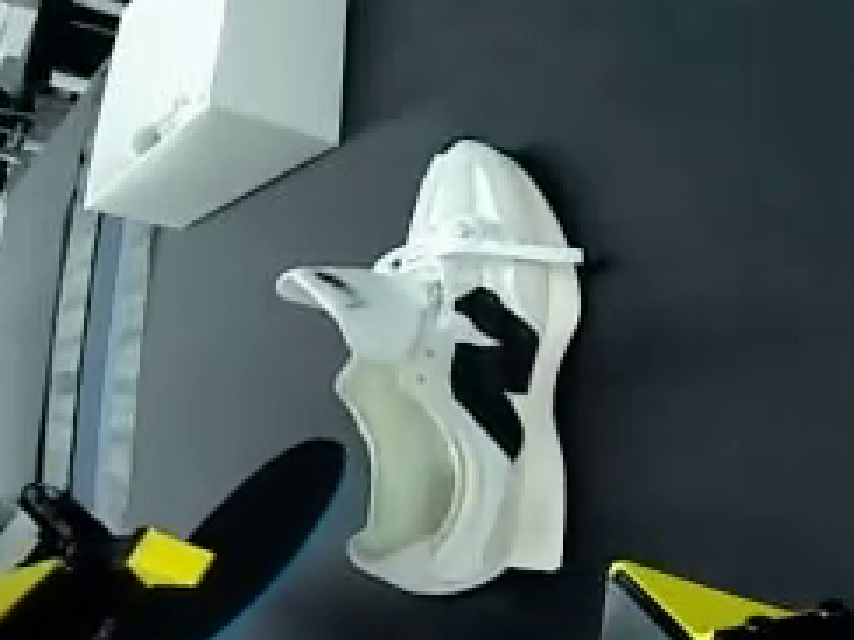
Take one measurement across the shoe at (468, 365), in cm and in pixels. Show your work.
Actual span: about 14.3 cm
Endpoints: (344, 400), (573, 337)
Apparent span = sqrt((573 - 344)^2 + (400 - 337)^2) = 238 px
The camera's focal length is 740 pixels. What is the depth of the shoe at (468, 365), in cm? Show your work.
Distance = focal length * actual span / apparent span = 740 * 14.3 / 238 = 44.5 cm
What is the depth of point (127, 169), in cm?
77.7
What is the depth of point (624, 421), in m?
0.398
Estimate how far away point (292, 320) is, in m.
0.716
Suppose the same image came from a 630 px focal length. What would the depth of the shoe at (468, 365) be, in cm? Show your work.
Distance = focal length * actual span / apparent span = 630 * 14.3 / 238 = 37.9 cm
